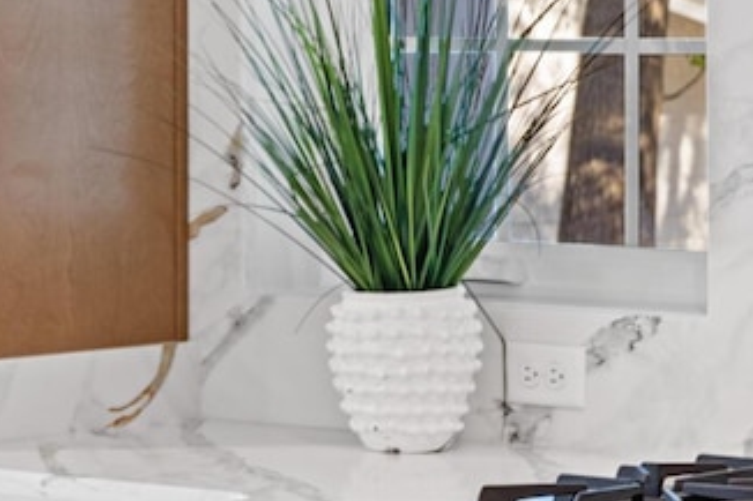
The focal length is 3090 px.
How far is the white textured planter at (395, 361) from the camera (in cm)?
387.3
